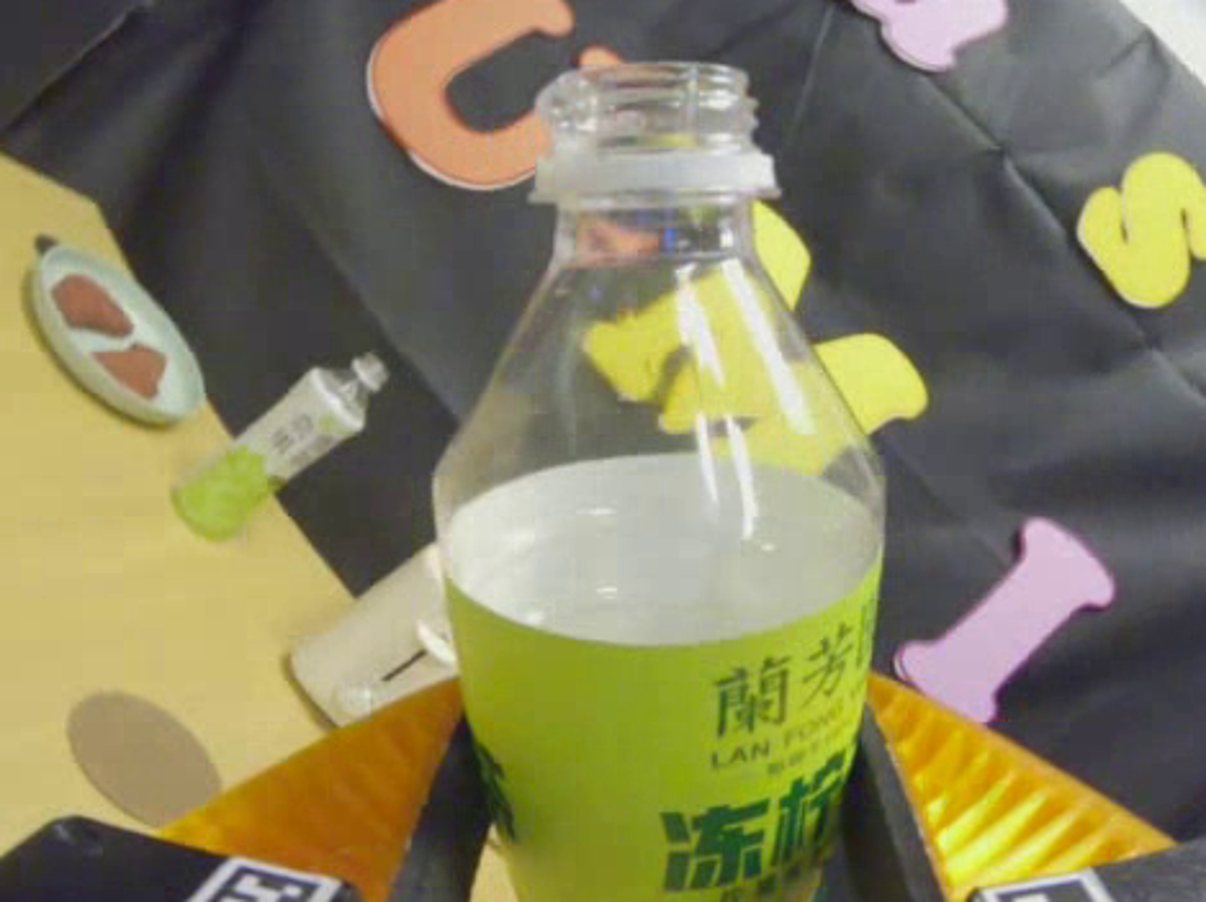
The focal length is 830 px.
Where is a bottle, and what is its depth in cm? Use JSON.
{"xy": [651, 489], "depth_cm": 9.9}
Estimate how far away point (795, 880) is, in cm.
11.0
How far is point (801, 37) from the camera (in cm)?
94.2
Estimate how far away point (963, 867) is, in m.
0.08
